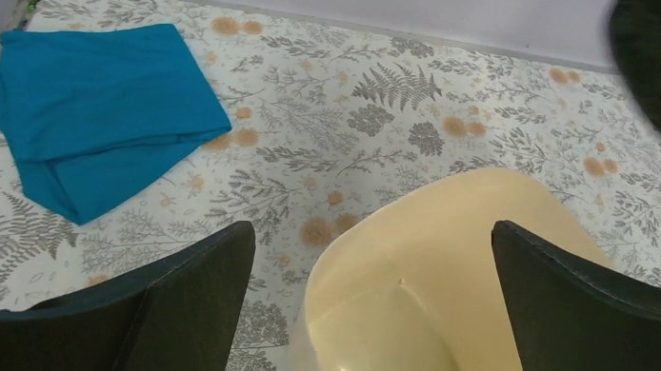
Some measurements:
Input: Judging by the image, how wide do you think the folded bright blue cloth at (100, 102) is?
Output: I'd put it at 23.8 centimetres.
